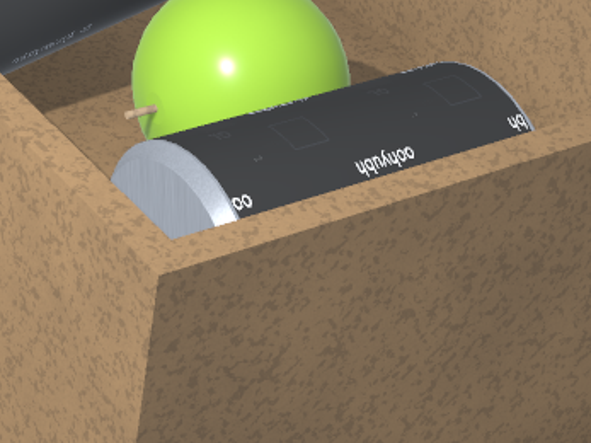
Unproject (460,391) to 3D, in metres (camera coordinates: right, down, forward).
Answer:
(0.040, 0.041, 0.507)

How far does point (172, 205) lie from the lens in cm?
53.7

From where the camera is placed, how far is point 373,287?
0.462 meters

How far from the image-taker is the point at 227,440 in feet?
1.510

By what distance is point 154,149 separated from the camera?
0.542 metres

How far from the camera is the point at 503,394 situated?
0.520 metres

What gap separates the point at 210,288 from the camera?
0.428 metres

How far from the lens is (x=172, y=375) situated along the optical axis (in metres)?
0.436

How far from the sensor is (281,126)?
21.64 inches

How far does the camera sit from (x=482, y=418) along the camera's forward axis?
1.707 ft

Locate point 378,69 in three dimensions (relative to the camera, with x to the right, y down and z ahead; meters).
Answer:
(0.029, -0.054, 0.730)
